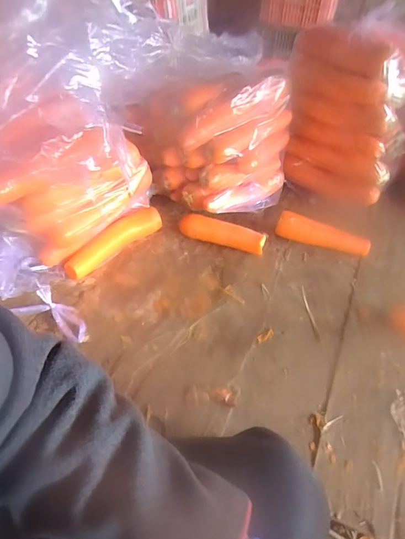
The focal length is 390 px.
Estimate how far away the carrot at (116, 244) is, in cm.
68.9
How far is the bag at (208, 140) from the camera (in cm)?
72.3
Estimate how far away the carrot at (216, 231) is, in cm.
70.9
